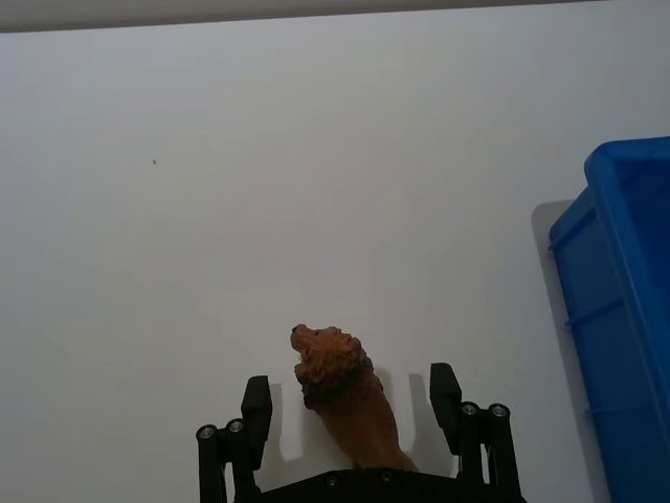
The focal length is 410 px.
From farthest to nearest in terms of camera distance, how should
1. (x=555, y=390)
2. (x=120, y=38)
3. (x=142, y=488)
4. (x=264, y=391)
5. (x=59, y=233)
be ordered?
(x=120, y=38) → (x=59, y=233) → (x=555, y=390) → (x=142, y=488) → (x=264, y=391)

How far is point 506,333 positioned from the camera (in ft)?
0.74

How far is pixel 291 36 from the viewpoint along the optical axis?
30.8 centimetres

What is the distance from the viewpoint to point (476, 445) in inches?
5.71

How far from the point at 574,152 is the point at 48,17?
1.296 feet

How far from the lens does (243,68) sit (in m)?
0.29

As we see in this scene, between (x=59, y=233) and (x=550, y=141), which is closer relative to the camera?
(x=59, y=233)

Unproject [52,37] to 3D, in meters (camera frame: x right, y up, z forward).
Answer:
(-0.209, 0.153, 0.300)

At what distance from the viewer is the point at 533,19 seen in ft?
1.06

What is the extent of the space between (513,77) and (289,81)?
16.2 centimetres

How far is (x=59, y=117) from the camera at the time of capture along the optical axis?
27.1 cm

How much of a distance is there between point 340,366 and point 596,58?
1.018ft

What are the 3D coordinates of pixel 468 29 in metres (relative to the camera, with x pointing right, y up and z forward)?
(0.102, 0.166, 0.316)

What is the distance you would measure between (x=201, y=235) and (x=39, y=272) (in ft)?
0.30

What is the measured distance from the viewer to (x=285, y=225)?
24.5cm

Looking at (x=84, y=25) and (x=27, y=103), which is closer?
(x=27, y=103)

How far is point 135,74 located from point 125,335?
184 mm

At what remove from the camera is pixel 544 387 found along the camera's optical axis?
0.21 metres

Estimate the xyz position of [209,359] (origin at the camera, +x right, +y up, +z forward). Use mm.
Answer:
(-66, -60, 215)

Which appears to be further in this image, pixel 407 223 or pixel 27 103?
pixel 27 103

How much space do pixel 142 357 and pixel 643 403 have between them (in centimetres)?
23.2

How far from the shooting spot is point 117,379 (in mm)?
210

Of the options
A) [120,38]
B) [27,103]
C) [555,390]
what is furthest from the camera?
[120,38]
